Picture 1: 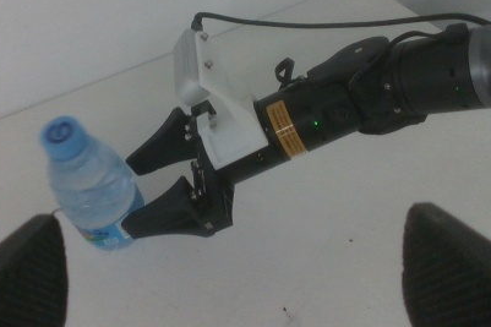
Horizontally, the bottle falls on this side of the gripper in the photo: left
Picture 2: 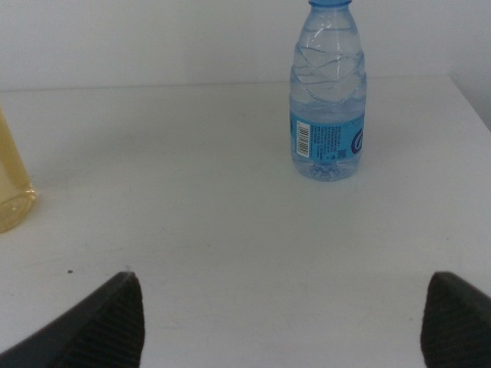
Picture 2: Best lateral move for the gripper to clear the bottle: left.
